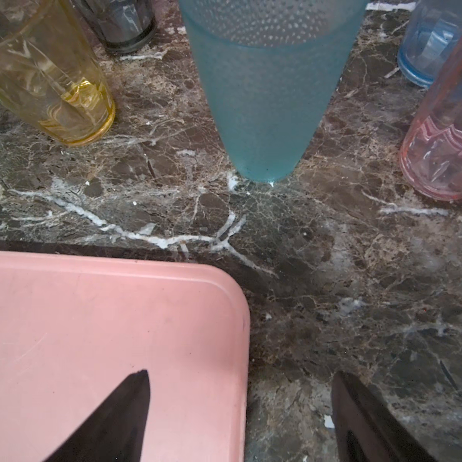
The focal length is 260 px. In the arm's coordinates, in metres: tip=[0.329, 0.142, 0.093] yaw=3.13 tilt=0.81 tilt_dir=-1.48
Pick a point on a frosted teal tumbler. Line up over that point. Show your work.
Frosted teal tumbler: pixel (271, 49)
Where the gripper would land: (247, 366)
Gap right in the picture ≈ 0.017 m
Gap up in the picture ≈ 0.107 m
Picture right, in the arm's axes = (cos(yaw), sin(yaw)) = (cos(3.13), sin(3.13)) = (-1.000, 0.012)
Picture up, in the arm's axes = (-sin(yaw), cos(yaw)) = (-0.012, -1.000)
Move = gap right · picture right + gap up · picture up = 0.017 · (-1.000, 0.012) + 0.107 · (-0.012, -1.000) = (-0.018, -0.107) m
New position = tip + move = (0.329, 0.142) + (-0.018, -0.107) = (0.311, 0.035) m
Distance to move = √((-0.018)² + (-0.107)²) = 0.109 m
Lined up to begin with (within 0.02 m)? 0.109 ≥ 0.02, so no
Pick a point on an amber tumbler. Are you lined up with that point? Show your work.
Amber tumbler: pixel (14, 45)
Where the gripper would land: (247, 366)
Gap right in the picture ≈ -0.120 m
Gap up in the picture ≈ 0.157 m
Picture right, in the arm's axes = (cos(yaw), sin(yaw)) = (cos(3.13), sin(3.13)) = (-1.000, 0.012)
Picture up, in the arm's axes = (-sin(yaw), cos(yaw)) = (-0.012, -1.000)
Move = gap right · picture right + gap up · picture up = -0.120 · (-1.000, 0.012) + 0.157 · (-0.012, -1.000) = (0.118, -0.158) m
New position = tip + move = (0.329, 0.142) + (0.118, -0.158) = (0.447, -0.016) m
Distance to move = √(0.118² + (-0.158)²) = 0.197 m
Lined up (within 0.02 m)? 0.197 ≥ 0.02, so no
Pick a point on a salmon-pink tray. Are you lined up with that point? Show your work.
Salmon-pink tray: pixel (9, 337)
Where the gripper would land: (247, 366)
Gap right in the picture ≈ -0.169 m
Gap up in the picture ≈ 0.015 m
Picture right, in the arm's axes = (cos(yaw), sin(yaw)) = (cos(3.13), sin(3.13)) = (-1.000, 0.012)
Picture up, in the arm's axes = (-sin(yaw), cos(yaw)) = (-0.012, -1.000)
Move = gap right · picture right + gap up · picture up = -0.169 · (-1.000, 0.012) + 0.015 · (-0.012, -1.000) = (0.169, -0.017) m
New position = tip + move = (0.329, 0.142) + (0.169, -0.017) = (0.498, 0.125) m
Distance to move = √(0.169² + (-0.017)²) = 0.170 m
Lined up (within 0.02 m)? 0.170 ≥ 0.02, so no
